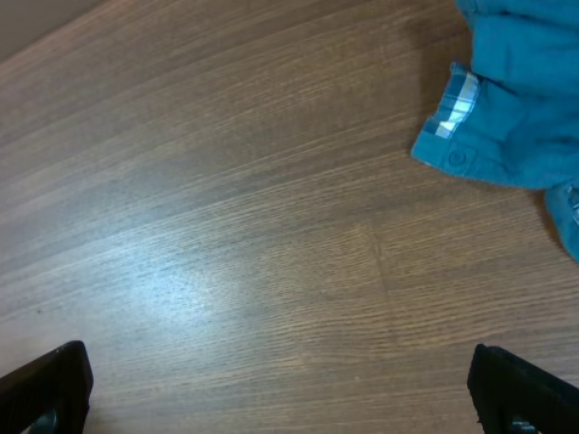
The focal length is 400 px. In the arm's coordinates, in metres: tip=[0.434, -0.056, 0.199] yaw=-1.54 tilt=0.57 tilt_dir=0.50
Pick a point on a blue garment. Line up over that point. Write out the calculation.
Blue garment: at (556, 120)
Where the gripper would land: (369, 285)
Offset right in the image ≈ 0.118 m
Offset up in the image ≈ 0.107 m
Image right, in the arm's axes = (cos(yaw), sin(yaw)) = (cos(-1.54), sin(-1.54)) = (0.031, -1.000)
Image up, in the arm's axes = (-sin(yaw), cos(yaw)) = (1.000, 0.031)
Move = offset right · image right + offset up · image up = 0.118 · (0.031, -1.000) + 0.107 · (1.000, 0.031) = (0.111, -0.115) m
Goal = tip + move = (0.434, -0.056) + (0.111, -0.115) = (0.545, -0.171) m
Distance to move = √(0.111² + (-0.115)²) = 0.160 m
Lined up before moving (within 0.02 m)? 0.160 ≥ 0.02, so no
